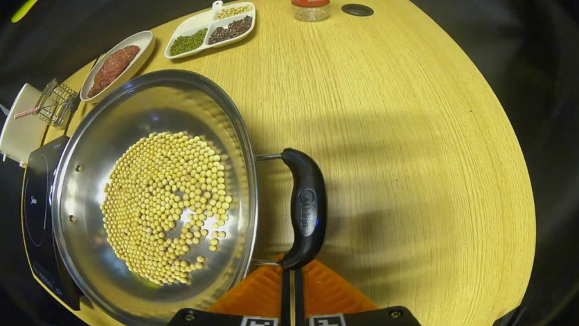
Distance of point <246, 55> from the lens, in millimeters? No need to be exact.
254 millimetres

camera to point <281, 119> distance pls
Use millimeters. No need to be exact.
212 millimetres

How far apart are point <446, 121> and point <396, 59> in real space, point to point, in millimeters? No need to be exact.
106 millimetres

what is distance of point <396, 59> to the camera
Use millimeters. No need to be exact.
223 millimetres

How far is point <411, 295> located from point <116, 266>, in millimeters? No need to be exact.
295 millimetres

